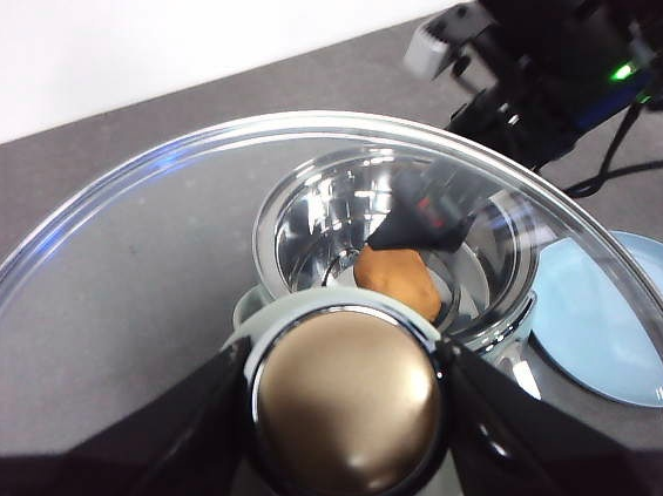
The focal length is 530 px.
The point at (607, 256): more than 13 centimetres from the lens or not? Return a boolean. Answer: True
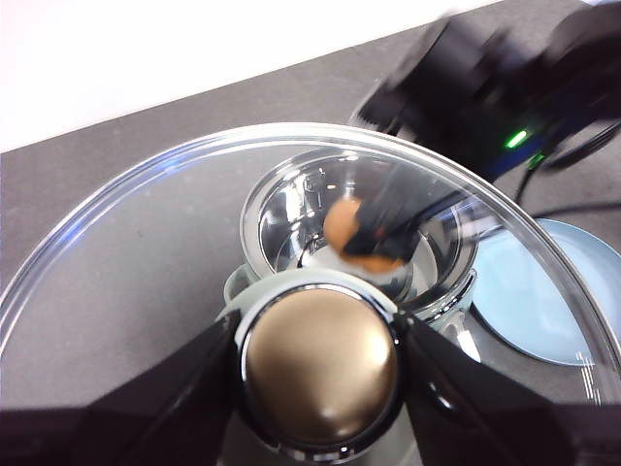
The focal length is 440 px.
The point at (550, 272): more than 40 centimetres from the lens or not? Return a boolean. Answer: False
